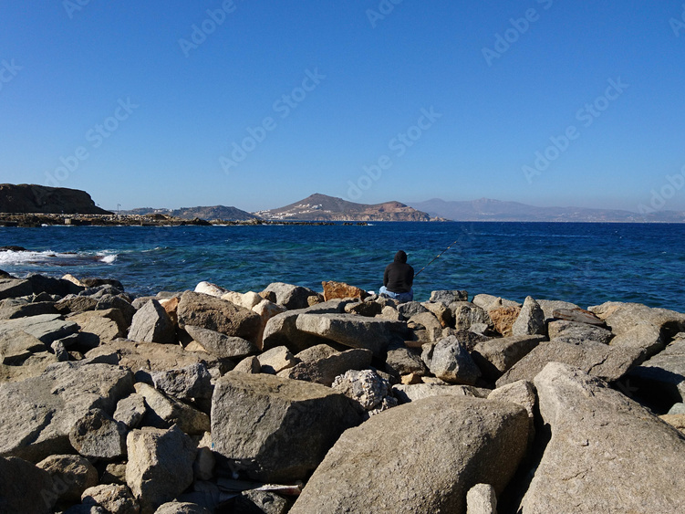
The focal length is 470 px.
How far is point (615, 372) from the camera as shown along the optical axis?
413 cm

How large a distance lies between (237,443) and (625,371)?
3244mm

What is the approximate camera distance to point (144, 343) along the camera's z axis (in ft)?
17.7

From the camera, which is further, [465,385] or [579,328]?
[579,328]

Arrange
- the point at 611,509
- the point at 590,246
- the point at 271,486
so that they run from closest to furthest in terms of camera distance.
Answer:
the point at 611,509 → the point at 271,486 → the point at 590,246

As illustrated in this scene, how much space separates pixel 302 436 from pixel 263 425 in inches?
11.2

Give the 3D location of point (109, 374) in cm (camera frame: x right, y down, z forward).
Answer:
(-198, 100, 397)

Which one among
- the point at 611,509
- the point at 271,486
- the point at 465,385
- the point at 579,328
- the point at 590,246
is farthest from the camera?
the point at 590,246

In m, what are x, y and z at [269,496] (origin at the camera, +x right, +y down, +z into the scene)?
(-0.48, 1.55, 3.06)

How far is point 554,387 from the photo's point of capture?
3.43m

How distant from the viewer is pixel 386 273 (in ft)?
35.7

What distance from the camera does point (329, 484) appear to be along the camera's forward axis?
278 cm

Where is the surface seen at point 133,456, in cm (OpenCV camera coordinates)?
(-133, 126, 296)

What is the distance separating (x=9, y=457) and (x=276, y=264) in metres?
21.9

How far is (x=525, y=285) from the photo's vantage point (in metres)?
17.5

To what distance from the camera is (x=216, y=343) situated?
5.22m

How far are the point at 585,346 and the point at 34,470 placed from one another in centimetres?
457

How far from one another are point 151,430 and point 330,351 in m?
1.92

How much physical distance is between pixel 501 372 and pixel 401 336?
4.83 feet

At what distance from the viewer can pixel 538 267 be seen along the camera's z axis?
23953 mm

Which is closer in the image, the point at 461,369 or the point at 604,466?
the point at 604,466

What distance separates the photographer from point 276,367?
453cm

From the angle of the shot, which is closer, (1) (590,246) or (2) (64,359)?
(2) (64,359)
